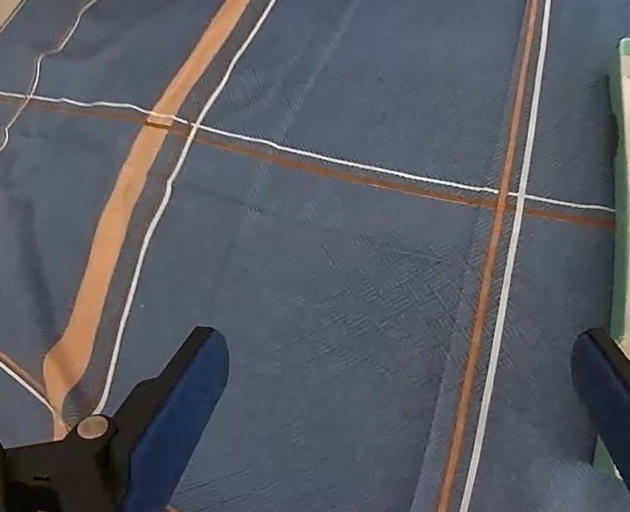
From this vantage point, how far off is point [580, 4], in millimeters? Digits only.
238
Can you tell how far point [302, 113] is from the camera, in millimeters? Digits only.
267
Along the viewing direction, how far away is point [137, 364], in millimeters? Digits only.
244
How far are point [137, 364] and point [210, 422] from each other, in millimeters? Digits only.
57
